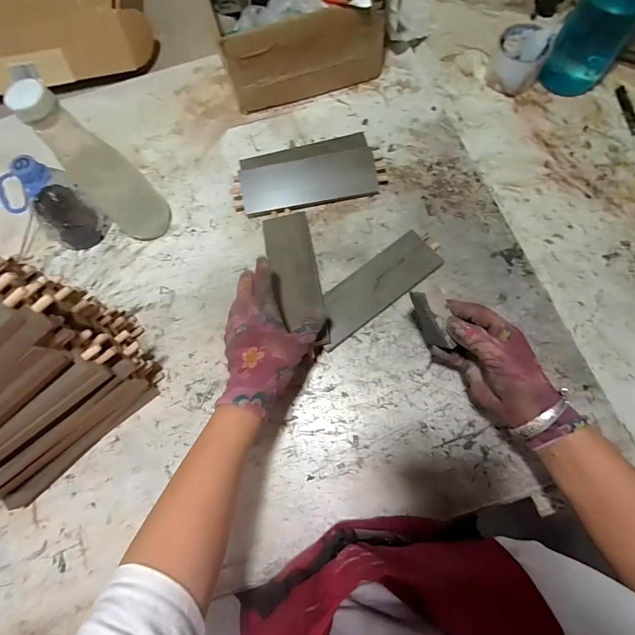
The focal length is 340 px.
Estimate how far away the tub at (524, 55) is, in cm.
56.0
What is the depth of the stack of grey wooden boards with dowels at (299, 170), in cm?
52.2
